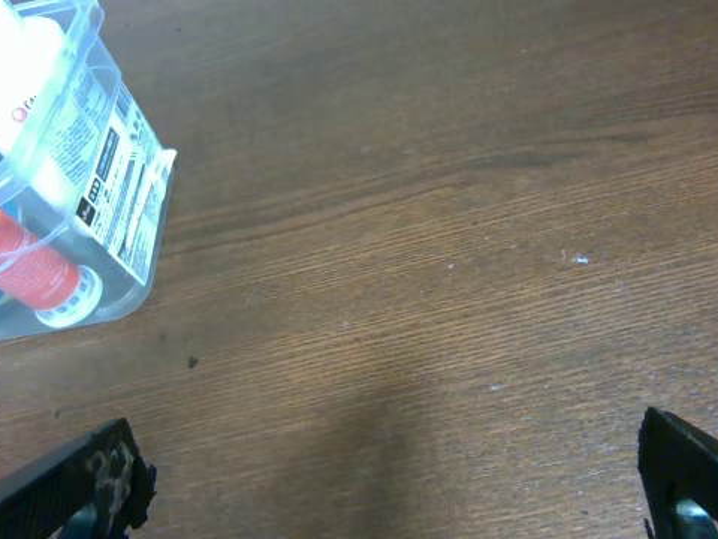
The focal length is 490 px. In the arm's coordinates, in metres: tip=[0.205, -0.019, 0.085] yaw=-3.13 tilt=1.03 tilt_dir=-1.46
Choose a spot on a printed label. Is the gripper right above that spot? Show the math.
Printed label: pixel (115, 172)
Where the gripper would land: (412, 514)
Error right in the image ≈ -0.126 m
Error up in the image ≈ 0.136 m
Image right, in the arm's axes = (cos(yaw), sin(yaw)) = (cos(-3.13), sin(-3.13)) = (-1.000, -0.012)
Image up, in the arm's axes = (-sin(yaw), cos(yaw)) = (0.012, -1.000)
Move = error right · image right + error up · image up = -0.126 · (-1.000, -0.012) + 0.136 · (0.012, -1.000) = (0.128, -0.134) m
New position = tip + move = (0.205, -0.019) + (0.128, -0.134) = (0.333, -0.153) m
Length of the move = √(0.128² + (-0.134)²) = 0.185 m
Lined up (within 0.02 m)? 0.185 ≥ 0.02, so no
